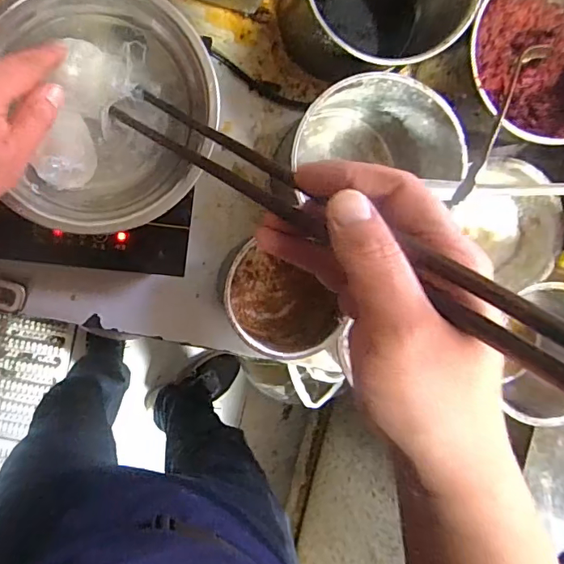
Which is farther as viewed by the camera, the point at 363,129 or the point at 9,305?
the point at 363,129

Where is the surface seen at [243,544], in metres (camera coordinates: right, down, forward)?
(-0.039, 0.218, 0.432)

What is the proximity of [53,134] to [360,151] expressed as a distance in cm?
32.8

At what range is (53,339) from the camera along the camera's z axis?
121.4 cm

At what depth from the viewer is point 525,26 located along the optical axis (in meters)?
0.51

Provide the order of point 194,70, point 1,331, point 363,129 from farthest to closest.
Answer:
point 1,331
point 363,129
point 194,70

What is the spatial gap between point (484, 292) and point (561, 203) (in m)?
0.36

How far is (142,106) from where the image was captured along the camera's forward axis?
14.79 inches

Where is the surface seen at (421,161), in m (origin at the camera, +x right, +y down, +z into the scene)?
(0.128, -0.121, 0.507)

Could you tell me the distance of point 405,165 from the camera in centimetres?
53.4

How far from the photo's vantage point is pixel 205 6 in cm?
46.9

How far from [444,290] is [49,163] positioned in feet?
0.96

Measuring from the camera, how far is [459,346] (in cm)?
21.3

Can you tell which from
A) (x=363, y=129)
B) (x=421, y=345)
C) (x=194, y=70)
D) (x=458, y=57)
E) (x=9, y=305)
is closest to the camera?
(x=421, y=345)

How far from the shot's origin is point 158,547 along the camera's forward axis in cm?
35.6

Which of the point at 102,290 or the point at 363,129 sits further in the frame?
the point at 363,129

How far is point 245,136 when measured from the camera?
50.2cm

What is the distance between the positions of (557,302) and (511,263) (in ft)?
0.20

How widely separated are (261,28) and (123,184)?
239mm

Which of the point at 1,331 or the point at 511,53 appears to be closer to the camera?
the point at 511,53

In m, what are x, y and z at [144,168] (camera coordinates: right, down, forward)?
(-0.118, -0.097, 0.389)

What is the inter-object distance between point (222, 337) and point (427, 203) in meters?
0.32

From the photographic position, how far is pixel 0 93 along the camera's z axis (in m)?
0.25
